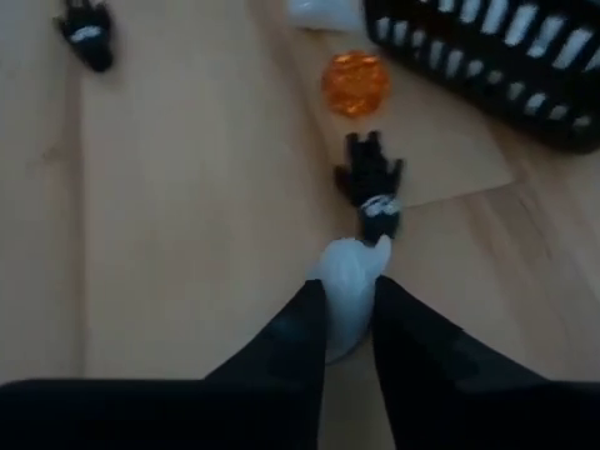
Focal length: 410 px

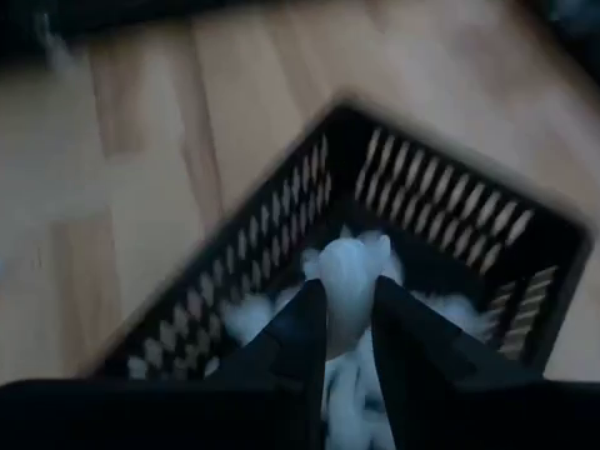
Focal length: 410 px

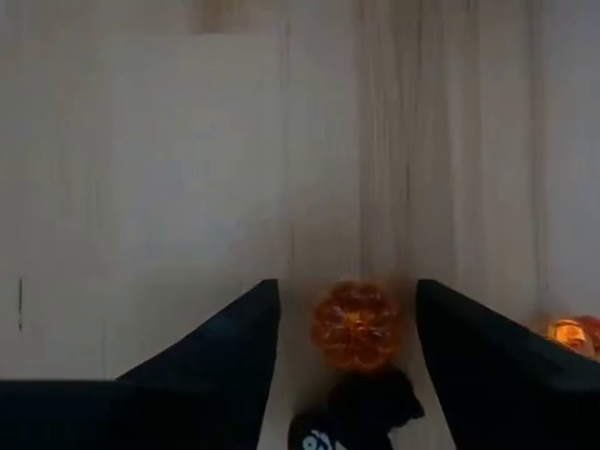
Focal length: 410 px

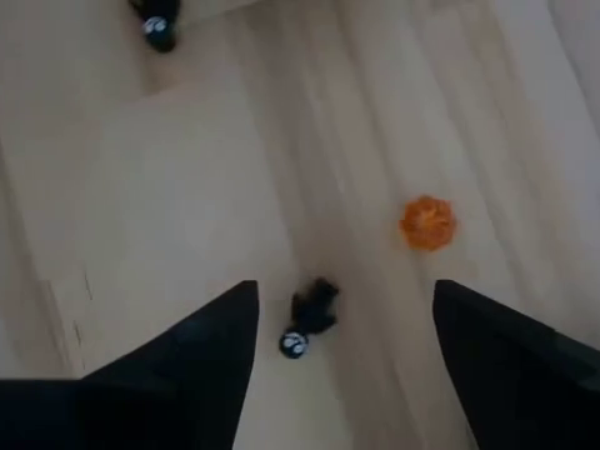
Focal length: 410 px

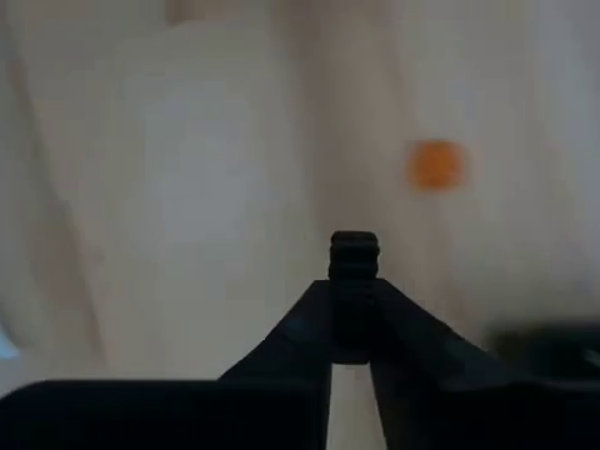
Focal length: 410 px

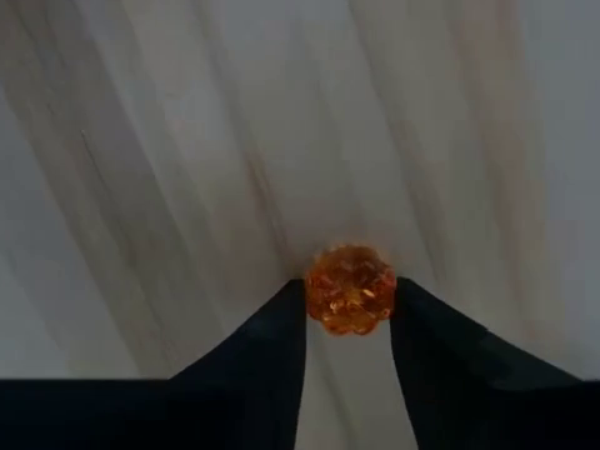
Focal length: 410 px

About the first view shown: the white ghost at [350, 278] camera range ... 4.0 inches
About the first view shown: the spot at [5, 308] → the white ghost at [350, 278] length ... 3.7 inches
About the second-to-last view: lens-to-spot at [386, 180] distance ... 7.3 inches
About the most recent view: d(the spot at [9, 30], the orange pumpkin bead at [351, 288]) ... 3.7 inches
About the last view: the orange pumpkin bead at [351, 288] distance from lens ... 3.8 inches
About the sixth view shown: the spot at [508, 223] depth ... 3.9 inches
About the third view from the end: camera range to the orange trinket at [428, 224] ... 6.7 inches
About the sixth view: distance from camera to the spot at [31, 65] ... 3.5 inches
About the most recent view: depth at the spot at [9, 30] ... 3.5 inches
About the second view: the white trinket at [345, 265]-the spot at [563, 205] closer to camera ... the white trinket at [345, 265]
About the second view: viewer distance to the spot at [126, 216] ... 8.1 inches
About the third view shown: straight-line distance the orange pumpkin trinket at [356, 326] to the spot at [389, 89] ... 2.4 inches
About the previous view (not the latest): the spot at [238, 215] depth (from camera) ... 7.2 inches
